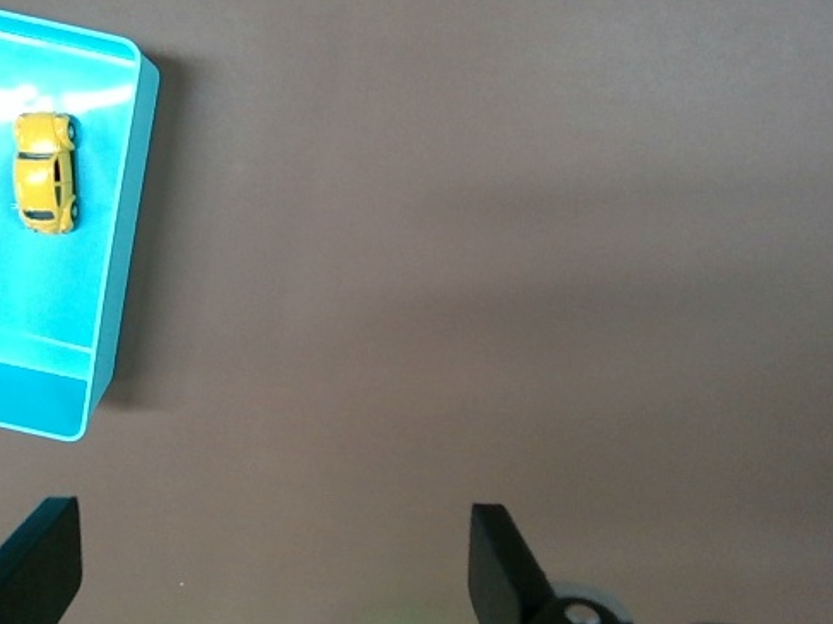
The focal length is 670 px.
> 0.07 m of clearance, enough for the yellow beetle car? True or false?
True.
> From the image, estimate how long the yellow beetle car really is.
About 0.103 m.
